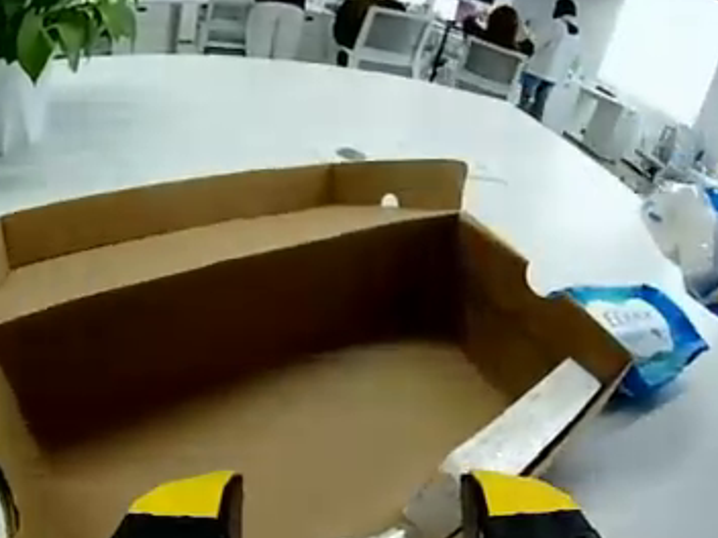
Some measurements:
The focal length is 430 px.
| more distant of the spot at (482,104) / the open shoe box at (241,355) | The spot at (482,104). |
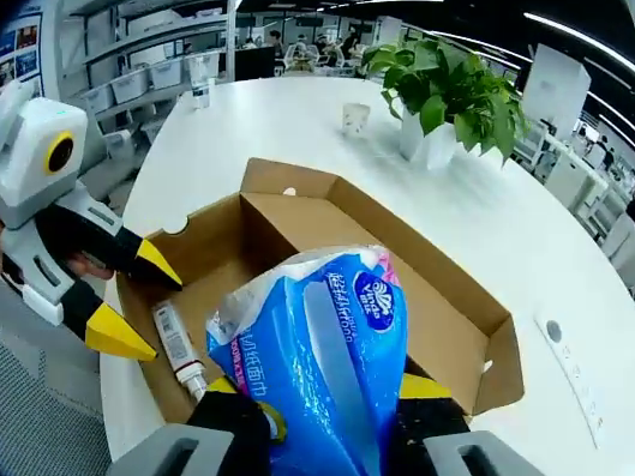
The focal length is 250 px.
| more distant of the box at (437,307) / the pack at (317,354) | The box. |
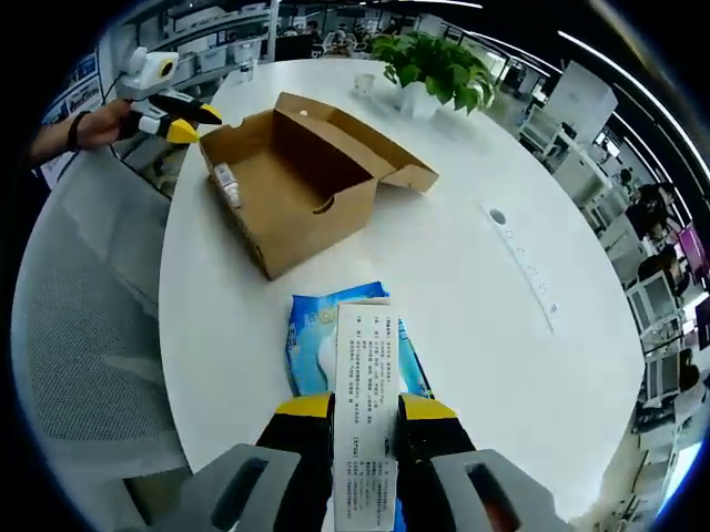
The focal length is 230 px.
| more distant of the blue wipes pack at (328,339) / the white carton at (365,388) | The blue wipes pack. |
